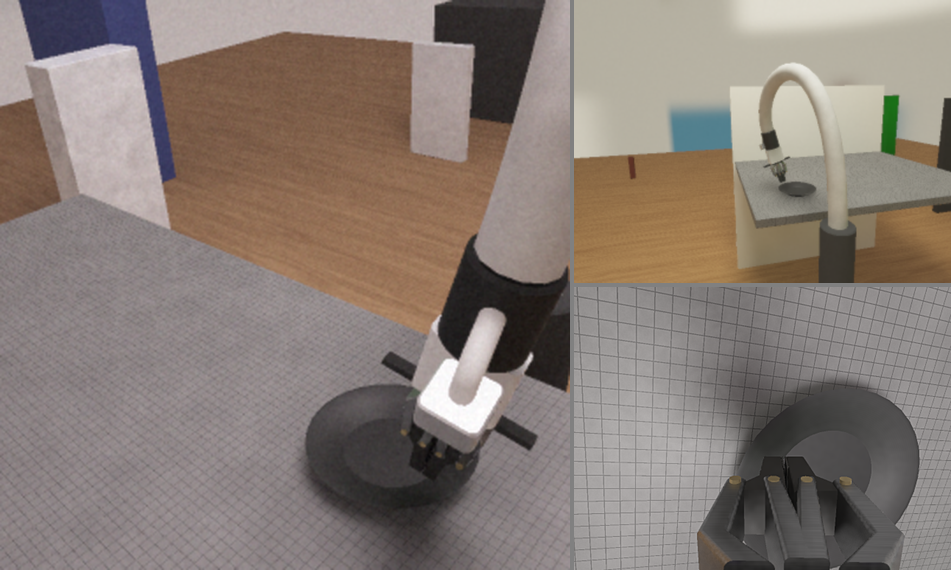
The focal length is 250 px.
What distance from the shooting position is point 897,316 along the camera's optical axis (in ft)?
0.55

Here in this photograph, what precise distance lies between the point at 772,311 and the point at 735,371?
4.0 centimetres

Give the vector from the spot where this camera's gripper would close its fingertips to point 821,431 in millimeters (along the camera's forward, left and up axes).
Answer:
(40, -30, 22)

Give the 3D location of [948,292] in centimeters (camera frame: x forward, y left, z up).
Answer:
(17.1, -12.5, 9.2)

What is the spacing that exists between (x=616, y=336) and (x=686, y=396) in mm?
46

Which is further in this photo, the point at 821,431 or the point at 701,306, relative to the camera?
the point at 821,431

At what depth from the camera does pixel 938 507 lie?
233 millimetres

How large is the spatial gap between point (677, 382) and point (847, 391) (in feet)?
0.33

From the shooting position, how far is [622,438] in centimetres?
14.7

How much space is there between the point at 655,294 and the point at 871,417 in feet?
0.48

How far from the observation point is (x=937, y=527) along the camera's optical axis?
0.24 meters

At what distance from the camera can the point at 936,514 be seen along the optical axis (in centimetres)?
23.5

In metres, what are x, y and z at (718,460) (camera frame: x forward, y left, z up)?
(0.166, 0.029, -0.021)

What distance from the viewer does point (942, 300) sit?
0.17m

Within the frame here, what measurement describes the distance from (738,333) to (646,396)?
2.50 inches

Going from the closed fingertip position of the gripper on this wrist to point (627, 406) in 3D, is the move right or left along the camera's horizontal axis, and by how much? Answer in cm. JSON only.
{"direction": "left", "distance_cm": 8.7}

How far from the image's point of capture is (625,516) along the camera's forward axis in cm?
16.2

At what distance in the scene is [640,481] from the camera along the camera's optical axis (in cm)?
15.7

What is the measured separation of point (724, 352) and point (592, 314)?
6.8 centimetres

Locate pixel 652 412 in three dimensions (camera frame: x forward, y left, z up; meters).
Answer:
(0.147, 0.064, 0.009)

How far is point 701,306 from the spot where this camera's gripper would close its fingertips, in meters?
0.10

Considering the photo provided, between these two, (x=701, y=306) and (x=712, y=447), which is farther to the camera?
(x=712, y=447)

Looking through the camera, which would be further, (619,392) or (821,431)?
(821,431)

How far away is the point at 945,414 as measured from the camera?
0.20 m
